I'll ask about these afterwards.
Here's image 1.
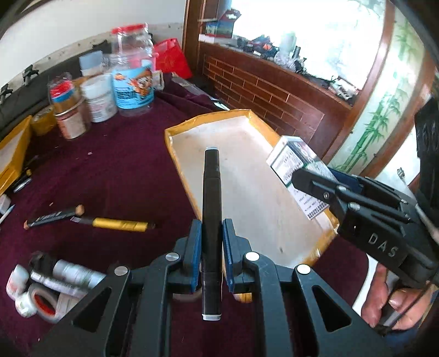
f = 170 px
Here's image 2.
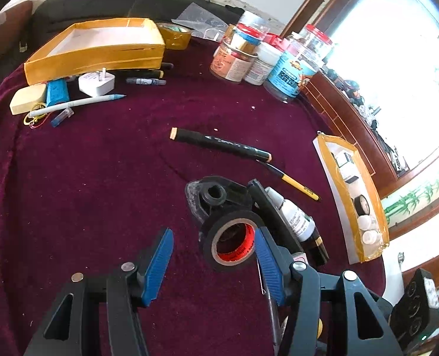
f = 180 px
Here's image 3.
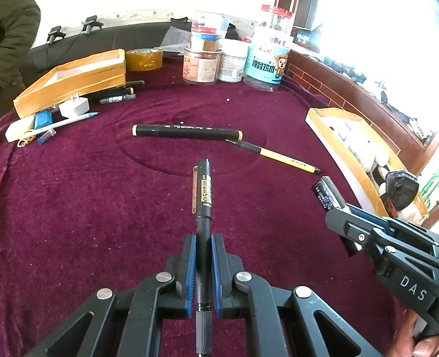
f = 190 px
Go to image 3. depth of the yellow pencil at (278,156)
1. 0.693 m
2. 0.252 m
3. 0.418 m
2
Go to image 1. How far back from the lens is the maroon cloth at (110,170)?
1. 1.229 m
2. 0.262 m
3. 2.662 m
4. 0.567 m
2
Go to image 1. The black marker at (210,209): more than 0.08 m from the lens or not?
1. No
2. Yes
2
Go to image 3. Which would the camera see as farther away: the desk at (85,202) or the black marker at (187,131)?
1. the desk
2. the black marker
2
